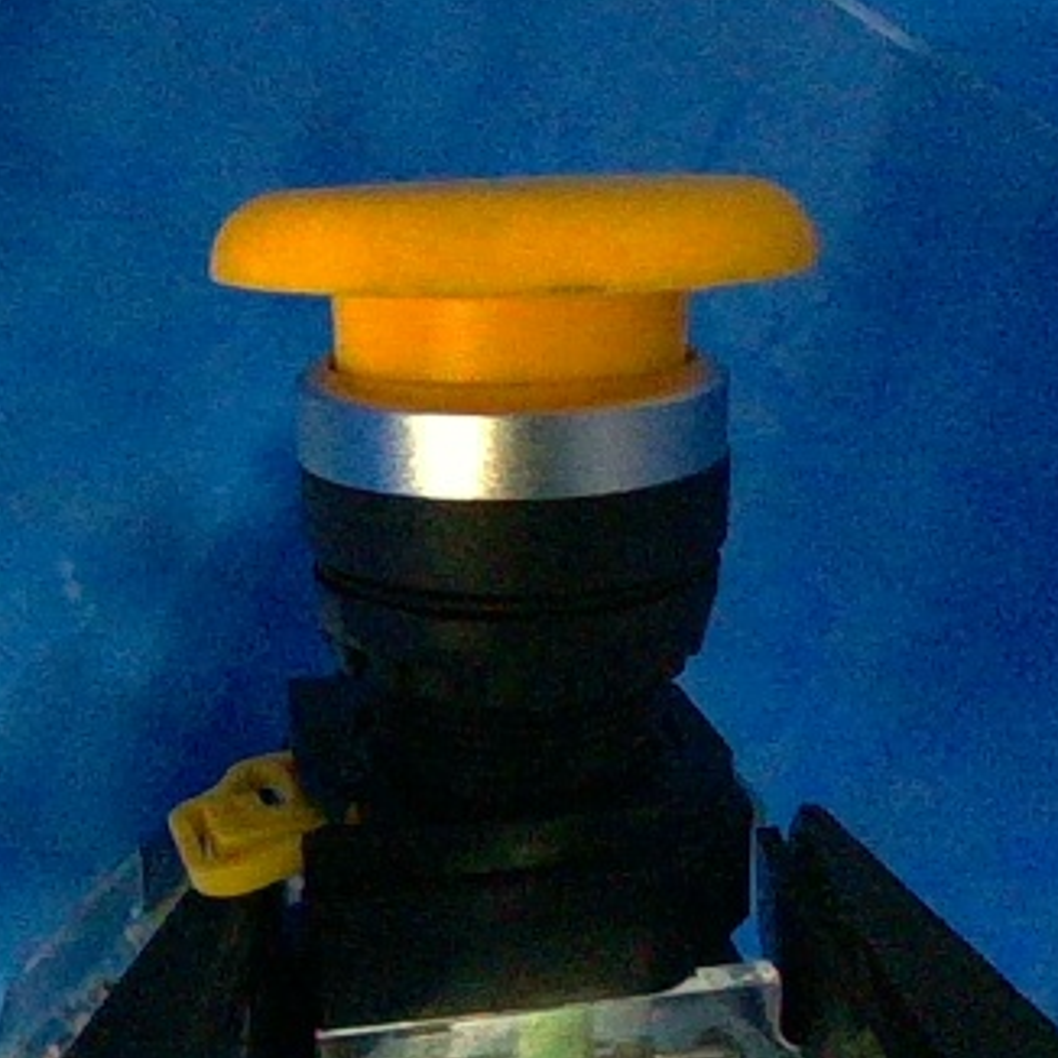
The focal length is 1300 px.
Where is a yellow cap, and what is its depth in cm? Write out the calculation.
Location: (550, 283)
Endpoints: (514, 180), (514, 384)
Size in pixels = 384 − 180 = 204 px
Actual size ≈ 1.2 cm
Depth = focal length × actual size / size in pixels = 1300 × 1.2 / 204 = 7.6 cm
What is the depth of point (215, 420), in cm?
19.2
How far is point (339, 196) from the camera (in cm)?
7.4
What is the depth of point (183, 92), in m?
0.194
